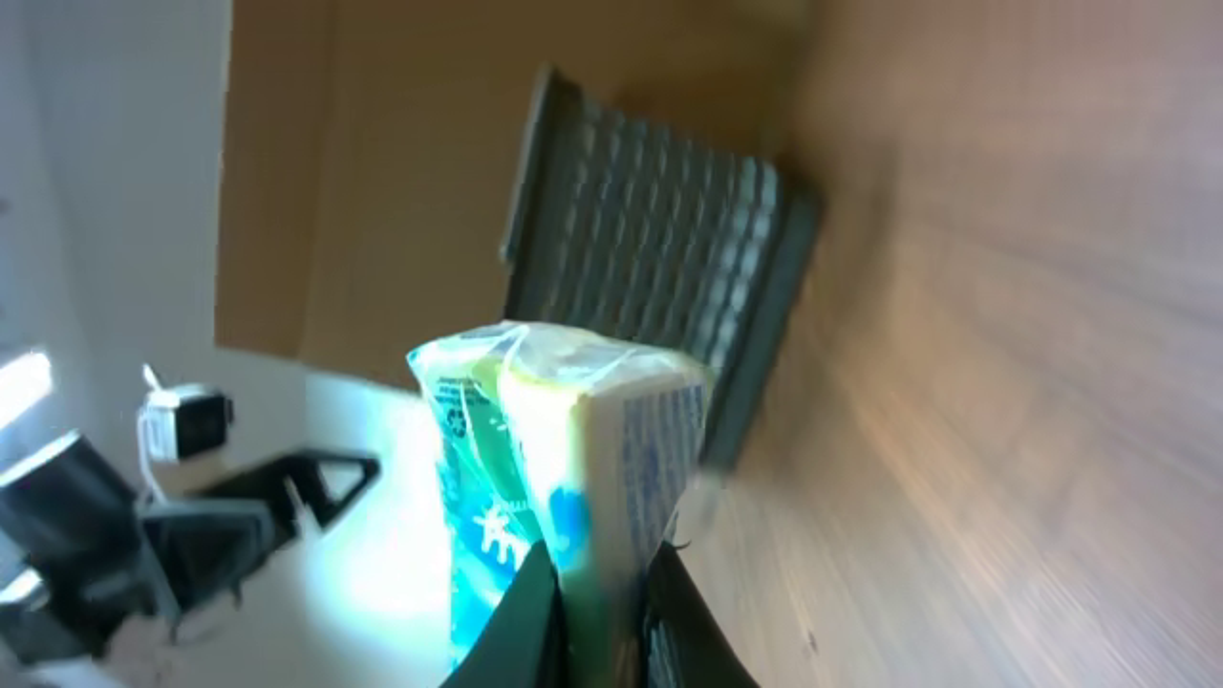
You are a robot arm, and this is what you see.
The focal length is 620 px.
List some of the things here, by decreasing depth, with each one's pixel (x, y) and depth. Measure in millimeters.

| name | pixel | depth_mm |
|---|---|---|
| cardboard box | [371, 148] | 836 |
| gray plastic basket | [625, 228] | 564 |

